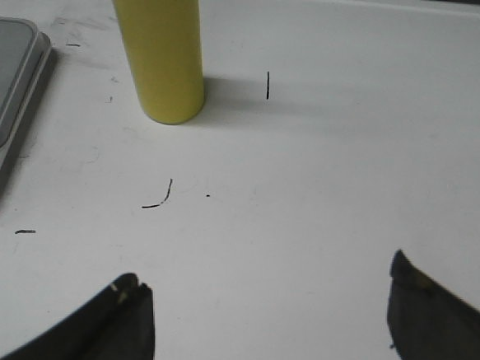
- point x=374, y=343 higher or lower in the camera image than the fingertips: Lower.
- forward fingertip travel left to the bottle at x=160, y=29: 218 mm.
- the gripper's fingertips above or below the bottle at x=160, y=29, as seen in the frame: Below.
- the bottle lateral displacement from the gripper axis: 76 mm to the left.
